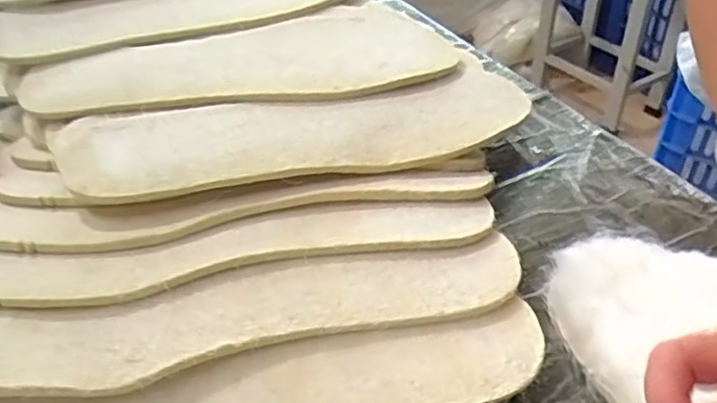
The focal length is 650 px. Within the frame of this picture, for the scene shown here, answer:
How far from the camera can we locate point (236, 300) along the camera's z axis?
0.966 feet

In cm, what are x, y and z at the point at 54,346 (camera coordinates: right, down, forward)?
(-12.8, 6.1, 27.3)

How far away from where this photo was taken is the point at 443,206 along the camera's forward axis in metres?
0.331

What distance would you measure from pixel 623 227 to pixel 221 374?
0.747ft

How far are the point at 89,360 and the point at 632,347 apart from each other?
0.750ft

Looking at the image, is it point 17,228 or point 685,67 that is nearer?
point 17,228

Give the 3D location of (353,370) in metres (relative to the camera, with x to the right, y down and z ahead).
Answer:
(-0.002, 0.073, 0.278)

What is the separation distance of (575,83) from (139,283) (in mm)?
1970

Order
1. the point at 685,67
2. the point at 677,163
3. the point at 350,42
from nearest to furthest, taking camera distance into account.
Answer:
the point at 350,42
the point at 685,67
the point at 677,163

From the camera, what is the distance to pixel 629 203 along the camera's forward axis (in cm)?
36.9

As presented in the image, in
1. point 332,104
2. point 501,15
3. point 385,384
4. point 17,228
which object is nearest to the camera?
point 385,384

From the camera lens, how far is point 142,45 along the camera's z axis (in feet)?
1.360

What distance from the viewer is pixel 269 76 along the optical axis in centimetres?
38.3

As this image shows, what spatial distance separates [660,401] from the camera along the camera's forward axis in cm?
22.6

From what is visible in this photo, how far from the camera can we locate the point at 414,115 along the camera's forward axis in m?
0.375

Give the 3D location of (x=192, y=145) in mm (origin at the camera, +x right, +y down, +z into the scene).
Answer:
(-88, -30, 341)

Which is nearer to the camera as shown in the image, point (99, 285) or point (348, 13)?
point (99, 285)

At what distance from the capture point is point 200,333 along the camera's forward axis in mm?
281

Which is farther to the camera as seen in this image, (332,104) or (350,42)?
(350,42)

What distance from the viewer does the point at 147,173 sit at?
1.068 feet

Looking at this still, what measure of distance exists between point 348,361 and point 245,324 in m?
0.048

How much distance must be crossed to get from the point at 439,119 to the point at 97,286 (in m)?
0.204

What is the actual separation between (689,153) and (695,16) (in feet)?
2.276
